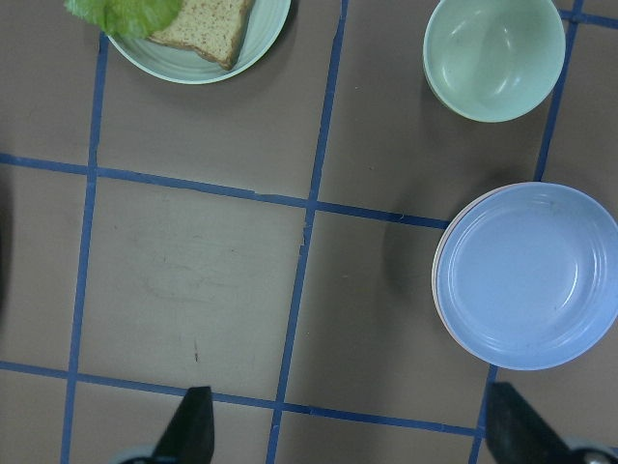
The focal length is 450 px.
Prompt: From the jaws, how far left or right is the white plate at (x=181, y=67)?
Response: left by 14.9 cm

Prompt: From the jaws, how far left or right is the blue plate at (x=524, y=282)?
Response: right by 22.8 cm

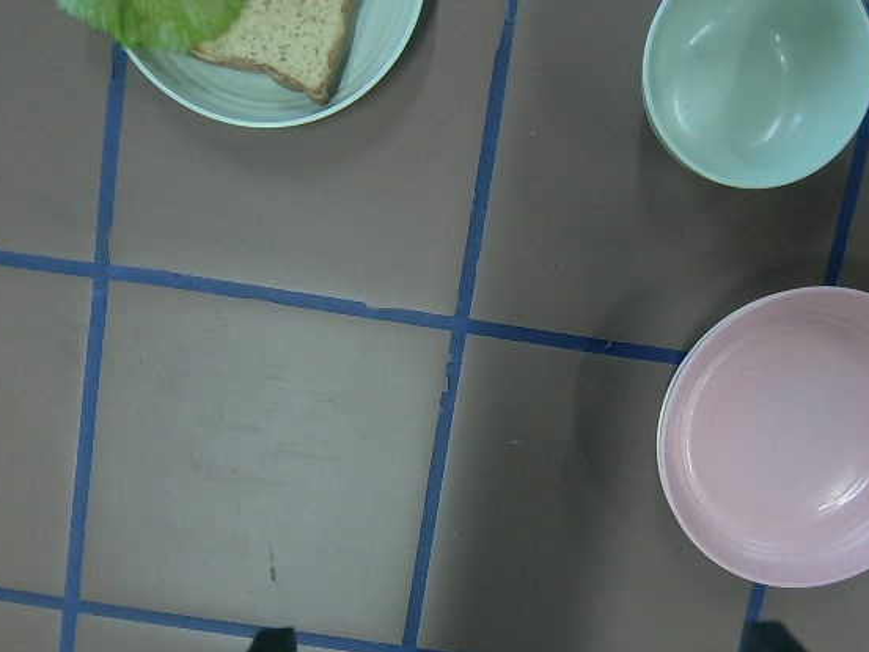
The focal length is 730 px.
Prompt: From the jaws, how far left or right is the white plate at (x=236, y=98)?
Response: left by 15.4 cm

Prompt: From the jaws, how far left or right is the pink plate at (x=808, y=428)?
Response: right by 22.8 cm

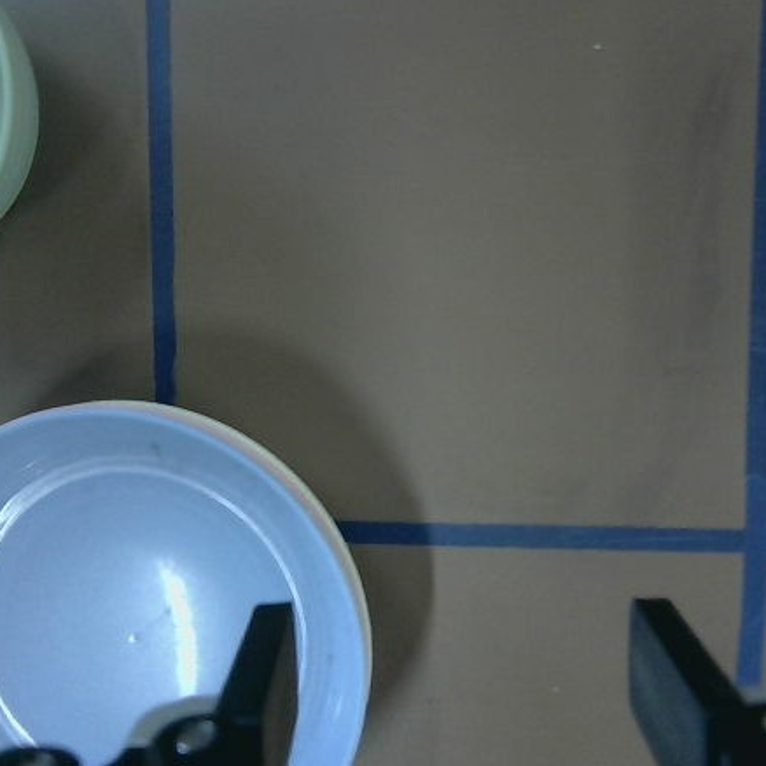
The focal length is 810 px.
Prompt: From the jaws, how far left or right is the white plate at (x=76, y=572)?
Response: left by 15.4 cm

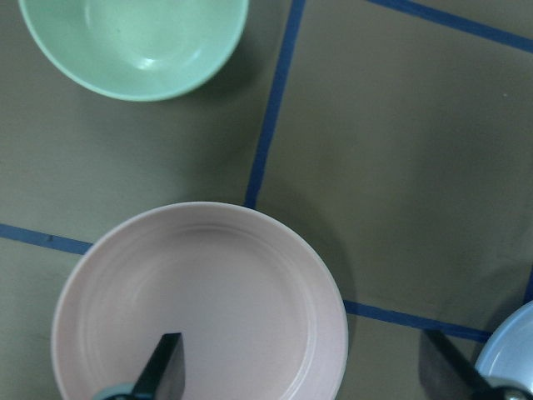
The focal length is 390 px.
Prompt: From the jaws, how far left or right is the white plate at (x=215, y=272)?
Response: left by 5.6 cm

